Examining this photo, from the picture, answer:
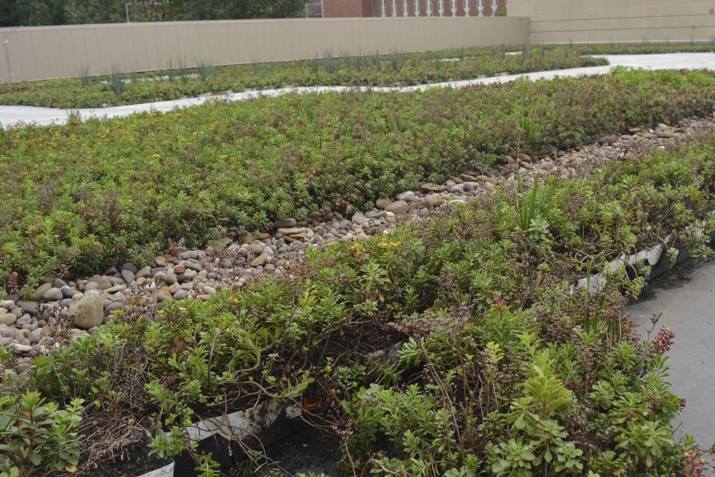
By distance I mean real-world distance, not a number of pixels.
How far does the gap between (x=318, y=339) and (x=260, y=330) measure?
10.7 inches

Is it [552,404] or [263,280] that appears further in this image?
[263,280]

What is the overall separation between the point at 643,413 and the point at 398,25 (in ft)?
89.6

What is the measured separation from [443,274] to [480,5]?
52.7m

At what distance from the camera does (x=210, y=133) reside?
768 cm

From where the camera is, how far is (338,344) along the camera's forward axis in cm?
323

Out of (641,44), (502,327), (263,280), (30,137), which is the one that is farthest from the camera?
(641,44)

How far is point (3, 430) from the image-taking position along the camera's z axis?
7.84 ft

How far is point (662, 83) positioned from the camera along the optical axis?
36.8 ft

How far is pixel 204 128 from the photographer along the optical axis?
8.00 metres

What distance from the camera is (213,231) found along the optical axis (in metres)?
5.30

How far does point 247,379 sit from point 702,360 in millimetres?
2352

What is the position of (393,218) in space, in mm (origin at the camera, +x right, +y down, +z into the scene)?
(295, -166, 5894)

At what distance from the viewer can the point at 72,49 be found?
67.2 feet

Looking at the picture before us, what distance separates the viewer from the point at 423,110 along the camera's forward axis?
851 centimetres

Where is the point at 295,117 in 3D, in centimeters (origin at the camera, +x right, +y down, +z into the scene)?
(-72, -139, 841)

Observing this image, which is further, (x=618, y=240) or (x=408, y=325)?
(x=618, y=240)

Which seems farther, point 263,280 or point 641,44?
point 641,44

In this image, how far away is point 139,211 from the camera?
522 centimetres

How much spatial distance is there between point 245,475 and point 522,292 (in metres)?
1.46

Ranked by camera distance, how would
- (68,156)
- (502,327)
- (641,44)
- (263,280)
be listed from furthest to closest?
(641,44)
(68,156)
(263,280)
(502,327)

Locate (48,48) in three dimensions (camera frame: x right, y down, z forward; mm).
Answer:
(-8460, -5202, 20065)

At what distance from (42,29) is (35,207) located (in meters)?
16.8
